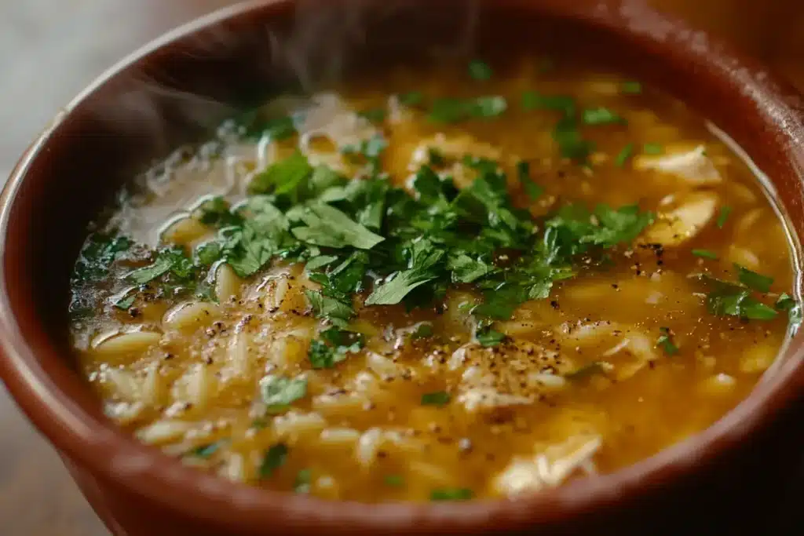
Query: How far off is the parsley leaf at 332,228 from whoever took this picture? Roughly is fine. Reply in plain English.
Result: The distance between the lens and the parsley leaf at 332,228 is 24 centimetres.
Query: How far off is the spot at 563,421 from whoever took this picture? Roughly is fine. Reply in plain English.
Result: The distance between the lens and the spot at 563,421 is 22 centimetres.
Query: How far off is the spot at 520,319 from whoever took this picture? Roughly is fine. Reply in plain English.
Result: The distance between the lens and the spot at 520,319 is 23 centimetres.
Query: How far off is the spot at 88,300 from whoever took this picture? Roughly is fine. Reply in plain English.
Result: The distance between the lens and the spot at 88,300 is 24 centimetres.
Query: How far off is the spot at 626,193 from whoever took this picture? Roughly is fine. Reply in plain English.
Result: The distance between the lens and the spot at 626,193 is 26 centimetres.
